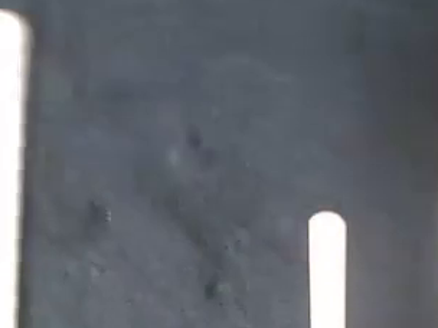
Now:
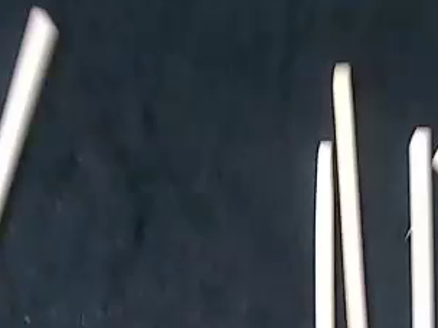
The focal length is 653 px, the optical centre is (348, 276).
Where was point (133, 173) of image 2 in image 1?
[183, 220]
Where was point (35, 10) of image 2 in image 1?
out of view
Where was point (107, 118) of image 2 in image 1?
[135, 154]
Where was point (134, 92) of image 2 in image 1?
[166, 114]
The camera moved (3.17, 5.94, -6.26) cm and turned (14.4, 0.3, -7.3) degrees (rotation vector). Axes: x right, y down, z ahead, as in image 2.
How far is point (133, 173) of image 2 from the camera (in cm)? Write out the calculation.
Same point in image 1: (183, 220)
Lens distortion: small
With the camera's turn undone = (183, 220) rotated by (-14.4, -0.3, 7.3) degrees = (176, 364)
Disparity in y = 364 - 173 = 191 px
Pixels from centre = 364 - 276 = 88 px
Depth = (focal length * move down - pixels from centre * move ahead) / disparity = (653 * 5.94 - 88 * (-6.26)) / 191 = (3878.82 - (-550.88)) / 191 = 4429.7 / 191 = 23.2 cm
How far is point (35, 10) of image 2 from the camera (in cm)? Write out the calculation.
Same point in image 1: out of view, so can't triangulate
Depth ~ 22.1 cm
